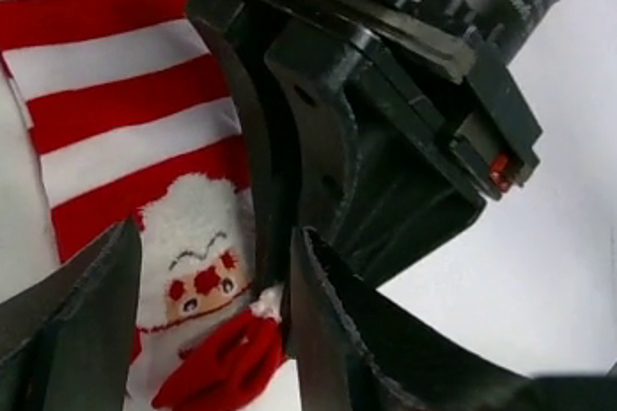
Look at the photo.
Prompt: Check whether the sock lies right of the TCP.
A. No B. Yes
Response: A

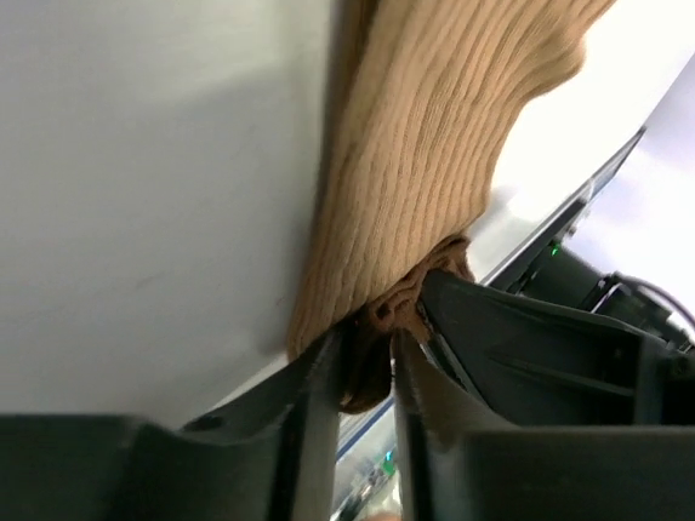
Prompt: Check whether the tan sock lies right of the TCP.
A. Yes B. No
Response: A

